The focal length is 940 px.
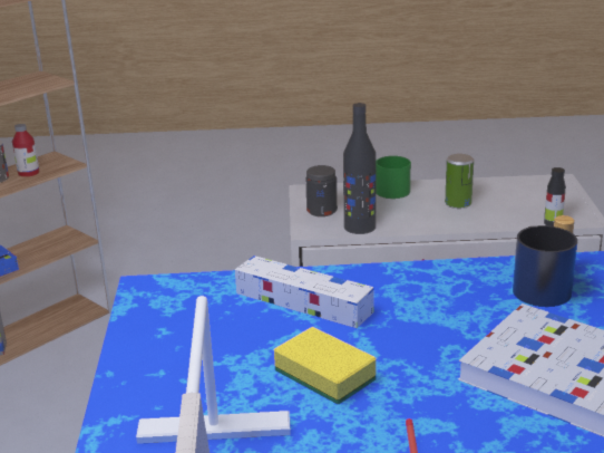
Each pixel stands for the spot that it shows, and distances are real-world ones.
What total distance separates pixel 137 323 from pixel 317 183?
108.9 cm

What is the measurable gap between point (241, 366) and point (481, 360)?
27.9cm

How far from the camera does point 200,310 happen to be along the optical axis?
0.89 meters

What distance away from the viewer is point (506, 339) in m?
1.08

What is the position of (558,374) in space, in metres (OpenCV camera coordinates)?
(0.281, 0.161, 1.016)

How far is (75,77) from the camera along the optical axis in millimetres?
2608

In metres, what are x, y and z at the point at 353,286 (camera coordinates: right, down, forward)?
(0.066, 0.076, 1.184)

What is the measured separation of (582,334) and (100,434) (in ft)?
1.83

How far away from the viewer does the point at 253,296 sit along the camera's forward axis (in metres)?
1.24

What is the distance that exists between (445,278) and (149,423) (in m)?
0.47

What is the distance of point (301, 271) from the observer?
122.3 cm

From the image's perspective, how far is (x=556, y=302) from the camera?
1193mm

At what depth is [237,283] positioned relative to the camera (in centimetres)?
124.3

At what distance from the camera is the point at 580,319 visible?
3.821ft

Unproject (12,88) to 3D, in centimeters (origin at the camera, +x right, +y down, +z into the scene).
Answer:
(-78.9, -37.5, 258.0)

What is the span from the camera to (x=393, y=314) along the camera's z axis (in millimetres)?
1192
